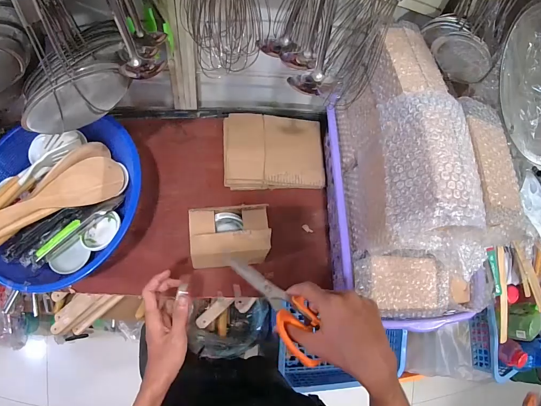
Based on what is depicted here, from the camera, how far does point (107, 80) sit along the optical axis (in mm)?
373

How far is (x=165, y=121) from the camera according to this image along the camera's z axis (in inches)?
27.76

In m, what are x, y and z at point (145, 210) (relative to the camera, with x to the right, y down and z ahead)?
(-0.247, 0.012, 0.623)

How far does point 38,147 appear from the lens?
20.09 inches

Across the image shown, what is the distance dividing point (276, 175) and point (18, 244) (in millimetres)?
523

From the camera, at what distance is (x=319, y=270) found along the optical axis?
24.81 inches

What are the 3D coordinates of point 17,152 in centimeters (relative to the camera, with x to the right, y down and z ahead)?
(-52.3, -12.5, 54.1)

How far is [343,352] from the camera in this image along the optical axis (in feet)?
1.027

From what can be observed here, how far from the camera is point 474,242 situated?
1.420 feet

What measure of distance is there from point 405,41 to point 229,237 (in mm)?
407

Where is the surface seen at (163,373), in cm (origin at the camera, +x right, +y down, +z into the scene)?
(-12.8, 21.3, 35.7)

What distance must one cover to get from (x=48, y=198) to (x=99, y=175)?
105 millimetres

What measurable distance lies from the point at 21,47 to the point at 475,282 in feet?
2.621

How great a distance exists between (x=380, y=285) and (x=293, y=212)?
0.264m

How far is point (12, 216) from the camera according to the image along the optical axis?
1.381ft

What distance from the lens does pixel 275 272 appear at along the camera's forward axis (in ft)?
2.052

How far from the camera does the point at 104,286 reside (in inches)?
20.86
